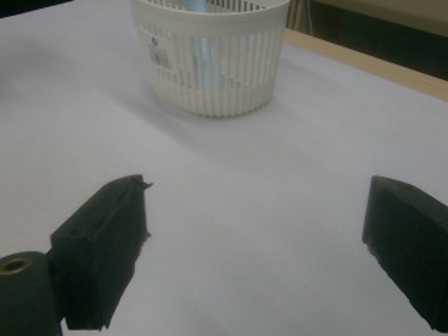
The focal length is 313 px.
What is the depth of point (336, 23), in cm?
215.0
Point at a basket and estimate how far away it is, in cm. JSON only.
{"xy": [210, 53], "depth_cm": 26.1}
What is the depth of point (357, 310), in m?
0.187
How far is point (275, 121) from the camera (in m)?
0.315
